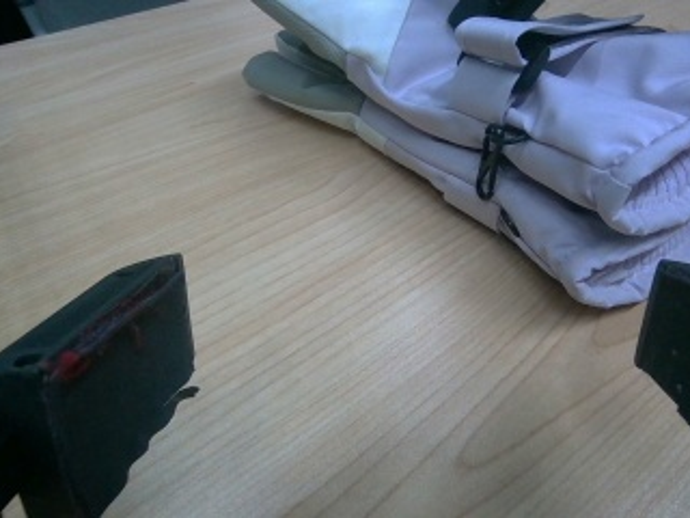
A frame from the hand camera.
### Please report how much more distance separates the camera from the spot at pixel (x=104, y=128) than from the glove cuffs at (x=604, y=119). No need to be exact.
6 in.

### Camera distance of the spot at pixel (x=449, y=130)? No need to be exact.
7 in.

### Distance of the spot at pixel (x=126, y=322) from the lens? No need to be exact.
3 in.

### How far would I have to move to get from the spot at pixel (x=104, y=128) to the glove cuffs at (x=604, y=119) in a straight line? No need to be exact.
10 in.

